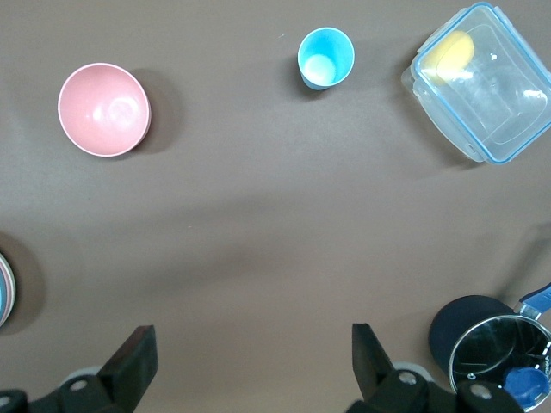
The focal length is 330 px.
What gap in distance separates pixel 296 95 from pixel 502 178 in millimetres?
367

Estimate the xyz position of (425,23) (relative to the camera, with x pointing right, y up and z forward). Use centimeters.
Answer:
(23.1, 28.8, 51.5)

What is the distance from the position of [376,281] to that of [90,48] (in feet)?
2.00

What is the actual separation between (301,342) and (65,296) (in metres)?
0.43

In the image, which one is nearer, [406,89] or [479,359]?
[406,89]

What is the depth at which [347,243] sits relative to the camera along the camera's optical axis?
567 millimetres

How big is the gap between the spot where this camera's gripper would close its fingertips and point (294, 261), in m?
0.41

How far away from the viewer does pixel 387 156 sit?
545 millimetres

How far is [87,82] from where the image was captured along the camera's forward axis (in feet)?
1.67

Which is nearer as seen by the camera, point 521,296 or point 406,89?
point 406,89

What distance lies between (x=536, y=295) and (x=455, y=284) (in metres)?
0.11

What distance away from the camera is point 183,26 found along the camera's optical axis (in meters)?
0.52

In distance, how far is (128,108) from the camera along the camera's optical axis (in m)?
0.53

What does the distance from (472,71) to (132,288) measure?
648 mm

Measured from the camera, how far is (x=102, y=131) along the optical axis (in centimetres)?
53.3

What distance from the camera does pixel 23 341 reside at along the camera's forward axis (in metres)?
0.60

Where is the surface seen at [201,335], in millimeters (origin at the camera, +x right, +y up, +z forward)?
(-136, -230, 596)

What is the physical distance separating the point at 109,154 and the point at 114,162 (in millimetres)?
57

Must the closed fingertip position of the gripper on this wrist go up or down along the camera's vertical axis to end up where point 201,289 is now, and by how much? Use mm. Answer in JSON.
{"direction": "down", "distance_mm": 83}

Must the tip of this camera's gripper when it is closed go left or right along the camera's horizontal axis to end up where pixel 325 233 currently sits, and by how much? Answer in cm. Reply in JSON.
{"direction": "right", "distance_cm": 9.2}

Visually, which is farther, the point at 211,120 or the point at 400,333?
the point at 400,333

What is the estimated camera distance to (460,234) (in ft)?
1.84

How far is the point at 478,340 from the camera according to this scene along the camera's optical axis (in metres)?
0.55

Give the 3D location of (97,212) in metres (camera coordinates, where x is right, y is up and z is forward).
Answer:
(-0.308, -0.007, 0.567)

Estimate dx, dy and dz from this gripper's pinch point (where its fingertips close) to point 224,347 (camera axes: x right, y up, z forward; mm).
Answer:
(-85, -192, 434)
